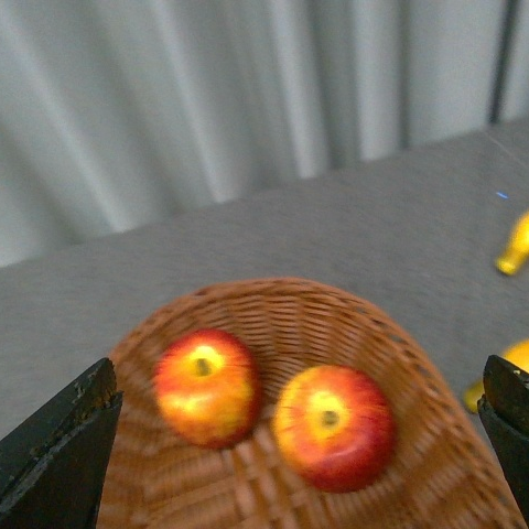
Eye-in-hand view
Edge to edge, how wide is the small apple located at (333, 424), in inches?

2.6

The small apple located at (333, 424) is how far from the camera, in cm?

23.9

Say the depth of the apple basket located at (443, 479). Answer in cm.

23.3

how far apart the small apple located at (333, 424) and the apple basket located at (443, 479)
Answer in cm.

6.5

